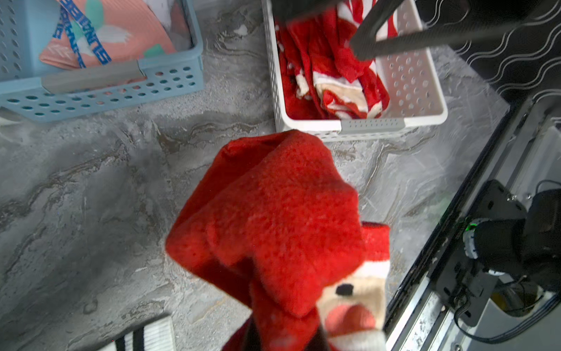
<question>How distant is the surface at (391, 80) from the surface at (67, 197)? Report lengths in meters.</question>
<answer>0.448</answer>
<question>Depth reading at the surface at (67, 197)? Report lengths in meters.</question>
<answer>0.269</answer>
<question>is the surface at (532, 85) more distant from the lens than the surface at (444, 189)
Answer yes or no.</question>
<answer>yes</answer>
